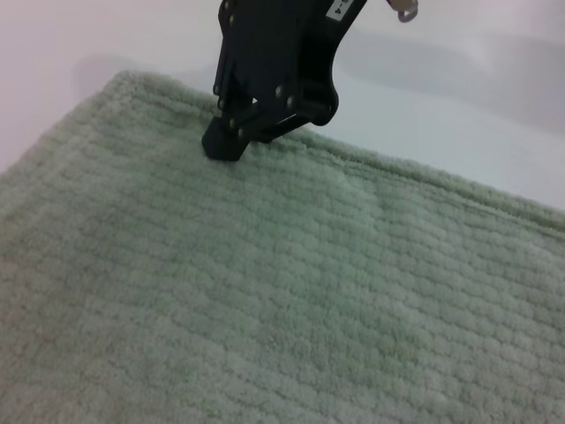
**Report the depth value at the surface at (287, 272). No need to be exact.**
25 cm.

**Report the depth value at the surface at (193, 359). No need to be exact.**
22 cm.

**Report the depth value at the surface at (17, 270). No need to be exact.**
24 cm.

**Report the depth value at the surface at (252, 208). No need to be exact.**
27 cm.

